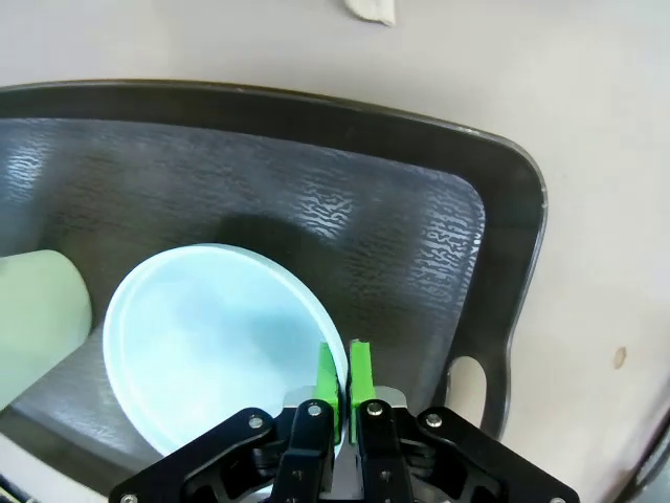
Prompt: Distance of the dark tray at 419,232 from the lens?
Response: About 17.5 centimeters

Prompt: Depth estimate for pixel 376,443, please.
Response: About 9.1 centimeters

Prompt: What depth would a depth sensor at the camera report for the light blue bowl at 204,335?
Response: About 15.8 centimeters

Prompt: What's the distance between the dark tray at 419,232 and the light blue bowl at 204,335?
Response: About 10.8 centimeters

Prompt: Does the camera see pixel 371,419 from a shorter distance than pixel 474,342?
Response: Yes

